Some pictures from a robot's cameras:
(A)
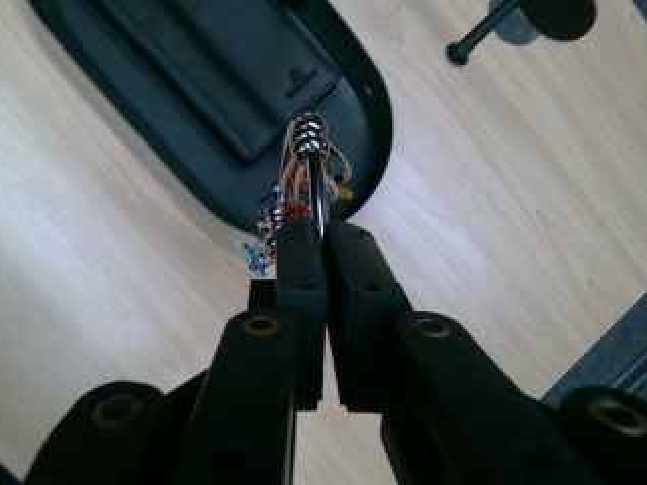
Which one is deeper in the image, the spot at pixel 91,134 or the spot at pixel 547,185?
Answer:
The spot at pixel 547,185
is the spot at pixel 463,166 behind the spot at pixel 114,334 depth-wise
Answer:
Yes
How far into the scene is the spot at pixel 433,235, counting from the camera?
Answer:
14.0 inches
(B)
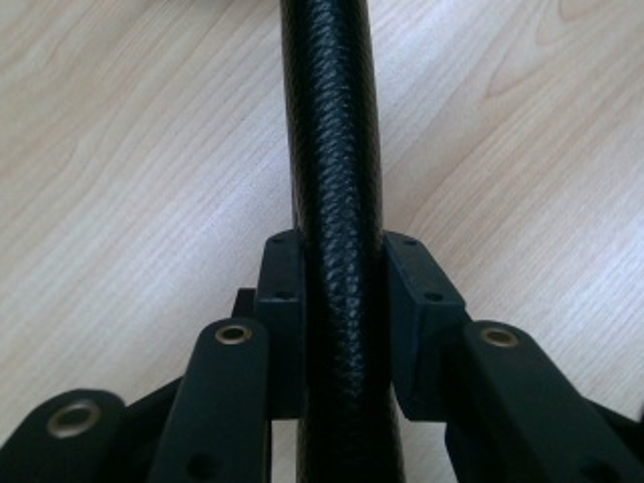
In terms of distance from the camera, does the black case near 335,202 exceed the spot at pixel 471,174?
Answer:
No
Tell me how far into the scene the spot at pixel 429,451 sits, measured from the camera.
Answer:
6.4 inches
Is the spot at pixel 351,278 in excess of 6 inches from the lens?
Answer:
No
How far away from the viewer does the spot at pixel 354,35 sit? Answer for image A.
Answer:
11.9 inches
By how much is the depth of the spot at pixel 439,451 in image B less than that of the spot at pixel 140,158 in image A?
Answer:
5.5 inches
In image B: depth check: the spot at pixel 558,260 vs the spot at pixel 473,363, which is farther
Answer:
The spot at pixel 558,260
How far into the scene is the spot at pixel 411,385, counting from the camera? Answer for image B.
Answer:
3.2 inches
